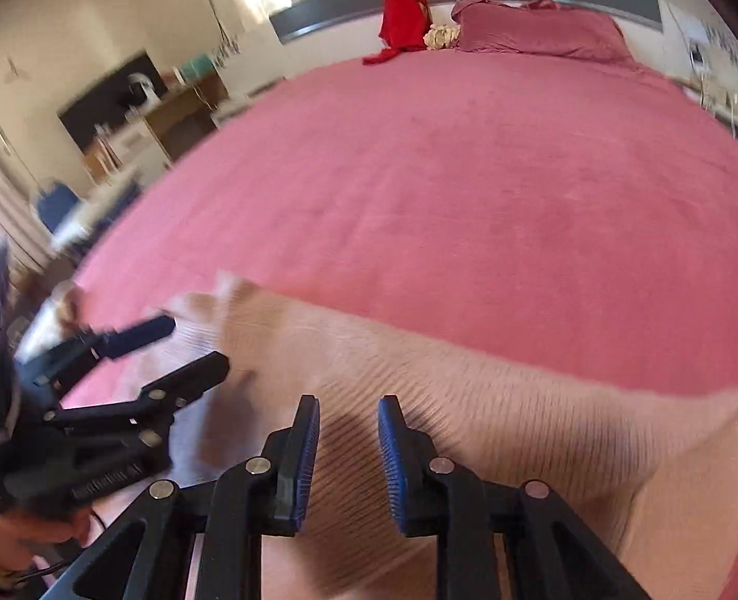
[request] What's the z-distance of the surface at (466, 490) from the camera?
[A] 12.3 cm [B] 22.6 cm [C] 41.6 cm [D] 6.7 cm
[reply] D
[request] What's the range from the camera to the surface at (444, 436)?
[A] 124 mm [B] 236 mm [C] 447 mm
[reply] A
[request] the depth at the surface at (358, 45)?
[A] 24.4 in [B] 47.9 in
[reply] B
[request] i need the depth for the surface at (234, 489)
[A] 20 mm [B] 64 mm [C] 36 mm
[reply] B
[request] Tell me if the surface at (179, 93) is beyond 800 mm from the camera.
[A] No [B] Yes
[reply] B
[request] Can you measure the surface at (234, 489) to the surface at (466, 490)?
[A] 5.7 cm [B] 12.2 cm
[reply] A
